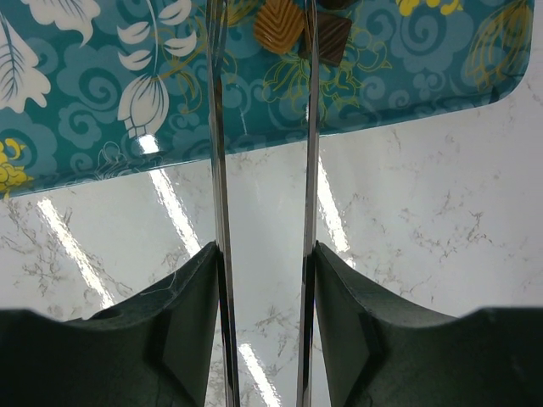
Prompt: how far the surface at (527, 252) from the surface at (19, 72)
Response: Approximately 38.2 cm.

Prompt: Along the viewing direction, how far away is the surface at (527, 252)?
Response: Looks like 25.6 cm.

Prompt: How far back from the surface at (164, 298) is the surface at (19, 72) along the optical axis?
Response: 12.3 cm, approximately.

